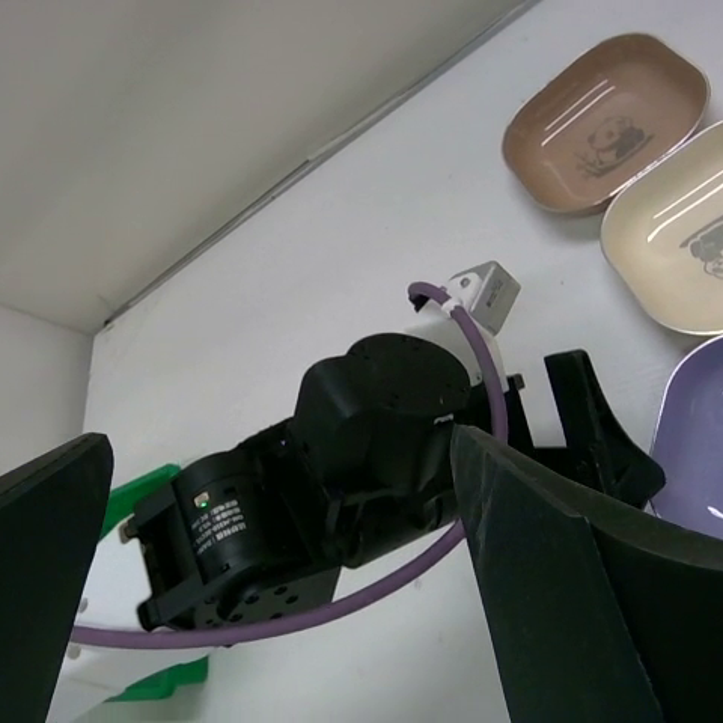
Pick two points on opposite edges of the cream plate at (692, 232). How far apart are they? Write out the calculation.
Real size ≈ 14.0 cm
Edges: (690, 140), (690, 333)
Size in pixels = 333 - 140 = 193 px
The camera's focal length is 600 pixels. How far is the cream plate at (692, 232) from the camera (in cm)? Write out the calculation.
Distance = focal length × real size / size in pixels = 600 × 14.0 / 193 = 43.5 cm
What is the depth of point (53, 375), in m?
1.086
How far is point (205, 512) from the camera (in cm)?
26.7
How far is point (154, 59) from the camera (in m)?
0.687
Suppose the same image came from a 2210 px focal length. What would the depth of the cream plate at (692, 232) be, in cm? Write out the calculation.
Distance = focal length × real size / size in pixels = 2210 × 14.0 / 193 = 160.3 cm
